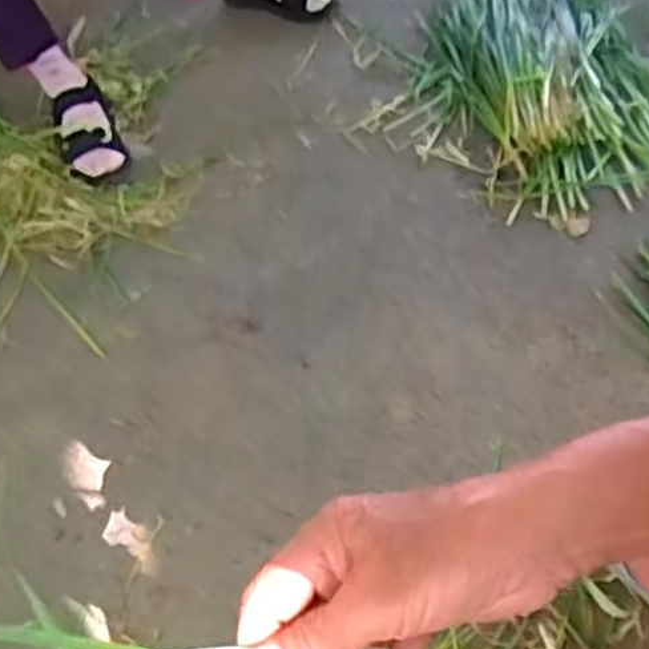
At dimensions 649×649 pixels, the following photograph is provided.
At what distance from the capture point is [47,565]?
1022 mm

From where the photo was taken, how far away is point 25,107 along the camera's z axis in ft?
4.909

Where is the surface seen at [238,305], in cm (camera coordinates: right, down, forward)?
(-10.7, -2.4, 118.7)

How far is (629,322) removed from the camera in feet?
3.288

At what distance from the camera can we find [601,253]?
1.074m

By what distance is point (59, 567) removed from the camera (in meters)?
1.015

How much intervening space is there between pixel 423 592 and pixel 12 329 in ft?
3.433

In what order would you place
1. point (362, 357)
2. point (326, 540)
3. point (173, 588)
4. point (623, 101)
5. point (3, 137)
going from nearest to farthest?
point (326, 540) < point (173, 588) < point (362, 357) < point (623, 101) < point (3, 137)

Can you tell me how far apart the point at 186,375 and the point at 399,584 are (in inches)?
33.81

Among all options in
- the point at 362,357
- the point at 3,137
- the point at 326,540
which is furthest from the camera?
the point at 3,137

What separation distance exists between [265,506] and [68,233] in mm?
538

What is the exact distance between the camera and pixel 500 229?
3.763 feet

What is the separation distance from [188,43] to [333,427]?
85.9 centimetres

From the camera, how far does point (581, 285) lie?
1.058m

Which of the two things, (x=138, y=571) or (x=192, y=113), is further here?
(x=192, y=113)

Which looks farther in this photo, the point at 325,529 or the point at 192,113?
the point at 192,113

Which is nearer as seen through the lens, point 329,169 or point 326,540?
point 326,540

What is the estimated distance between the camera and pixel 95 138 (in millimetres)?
1375

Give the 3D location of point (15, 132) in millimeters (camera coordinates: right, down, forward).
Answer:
(-458, -291, 1446)

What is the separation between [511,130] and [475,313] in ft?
0.985

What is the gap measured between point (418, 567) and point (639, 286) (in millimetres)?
812

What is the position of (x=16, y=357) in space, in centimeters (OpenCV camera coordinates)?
(-39.2, 4.5, 122.9)

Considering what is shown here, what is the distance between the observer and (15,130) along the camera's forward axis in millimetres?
1448
